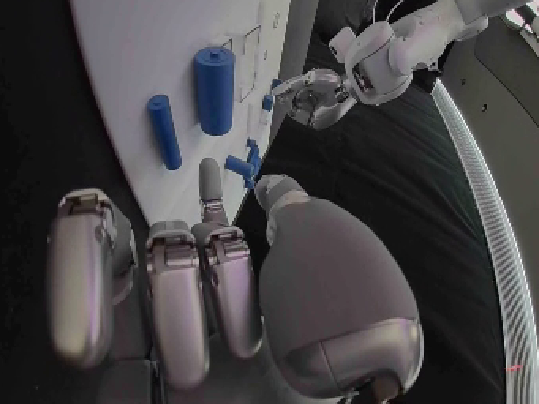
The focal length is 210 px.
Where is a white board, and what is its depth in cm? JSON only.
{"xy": [139, 26], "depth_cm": 9.4}
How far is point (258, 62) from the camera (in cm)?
28.1
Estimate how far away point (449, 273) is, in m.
0.930
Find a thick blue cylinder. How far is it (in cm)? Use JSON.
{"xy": [214, 67], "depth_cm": 14.6}
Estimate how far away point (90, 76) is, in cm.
7.7
